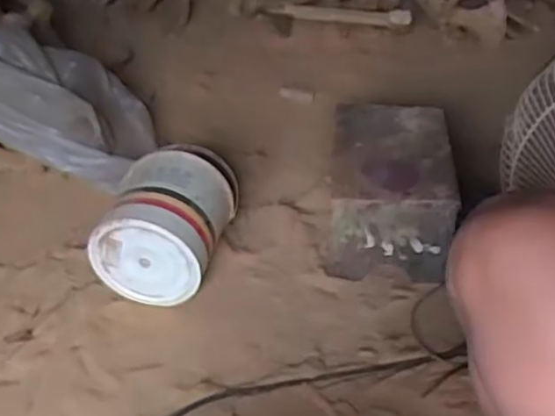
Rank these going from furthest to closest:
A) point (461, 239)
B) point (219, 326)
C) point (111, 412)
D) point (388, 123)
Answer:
1. point (388, 123)
2. point (219, 326)
3. point (111, 412)
4. point (461, 239)

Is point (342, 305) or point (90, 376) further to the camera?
point (342, 305)

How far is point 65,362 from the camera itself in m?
0.953

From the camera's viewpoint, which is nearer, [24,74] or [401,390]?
[401,390]

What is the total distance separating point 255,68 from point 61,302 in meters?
0.757

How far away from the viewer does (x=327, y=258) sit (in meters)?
1.114

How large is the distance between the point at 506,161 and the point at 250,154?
0.715 metres

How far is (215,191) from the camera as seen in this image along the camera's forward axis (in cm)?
106.0

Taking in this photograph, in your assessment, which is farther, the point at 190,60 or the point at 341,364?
the point at 190,60

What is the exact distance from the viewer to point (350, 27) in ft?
5.537

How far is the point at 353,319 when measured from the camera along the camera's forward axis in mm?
1037

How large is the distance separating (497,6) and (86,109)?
112.0 cm

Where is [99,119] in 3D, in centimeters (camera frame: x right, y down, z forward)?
(-32.4, -16.1, 124.1)

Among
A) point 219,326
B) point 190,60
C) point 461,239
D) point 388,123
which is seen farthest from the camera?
point 190,60

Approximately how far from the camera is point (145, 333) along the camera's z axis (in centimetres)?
101.1

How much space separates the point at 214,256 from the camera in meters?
1.122

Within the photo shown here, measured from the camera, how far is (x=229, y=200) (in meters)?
1.121

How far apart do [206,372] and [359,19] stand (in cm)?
105.4

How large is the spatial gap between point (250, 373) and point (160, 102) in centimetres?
76.1

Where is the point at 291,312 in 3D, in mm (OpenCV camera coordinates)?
(23, 164, 1057)

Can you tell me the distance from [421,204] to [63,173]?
68.1 cm

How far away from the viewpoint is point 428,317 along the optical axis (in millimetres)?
1042

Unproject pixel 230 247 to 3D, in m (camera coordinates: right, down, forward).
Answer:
(-0.080, 0.067, 1.162)
